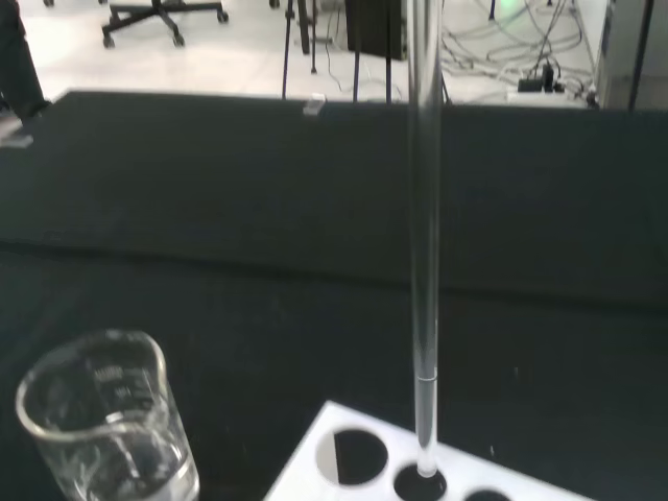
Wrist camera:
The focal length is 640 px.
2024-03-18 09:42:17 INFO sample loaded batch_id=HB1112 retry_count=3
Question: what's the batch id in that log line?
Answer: HB1112

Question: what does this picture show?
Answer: a clear glass beaker and a white holder with round holes sit on a black surface, with a thin clear tube held upright over the holder and cables and a chair base on the floor behind.

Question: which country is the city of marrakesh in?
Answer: morocco

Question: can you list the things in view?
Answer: beaker, clear tube, white holder with holes, black surface, chair base, cables

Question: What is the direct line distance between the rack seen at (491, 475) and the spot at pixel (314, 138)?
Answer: 50 centimeters

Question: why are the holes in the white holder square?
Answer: they aren't square, they're round.

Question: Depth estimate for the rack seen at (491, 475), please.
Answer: 26 centimeters

